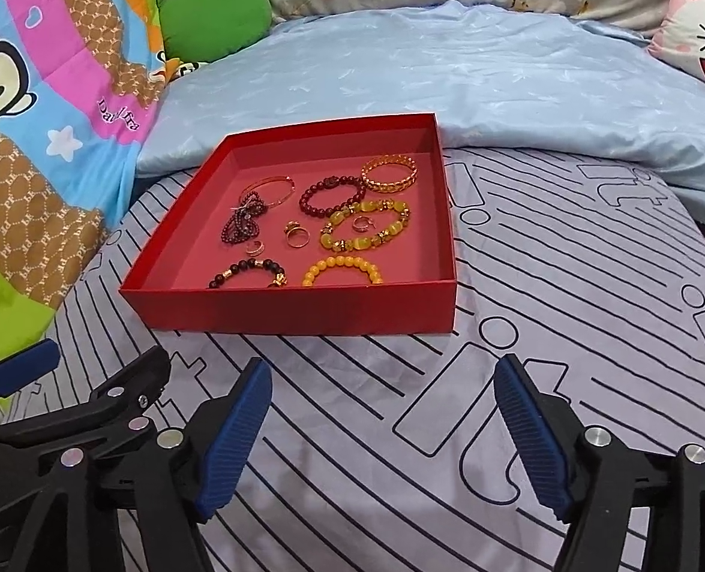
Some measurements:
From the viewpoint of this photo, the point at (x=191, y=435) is 7.8 cm away.
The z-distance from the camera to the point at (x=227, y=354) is 24.8 cm.
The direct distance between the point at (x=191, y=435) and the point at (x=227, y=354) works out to 17.7 cm.
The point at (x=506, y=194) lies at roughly 31.3 cm from the camera.
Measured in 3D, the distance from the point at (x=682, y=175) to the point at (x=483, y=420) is 41.3 cm.
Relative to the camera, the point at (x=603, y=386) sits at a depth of 18.2 cm.
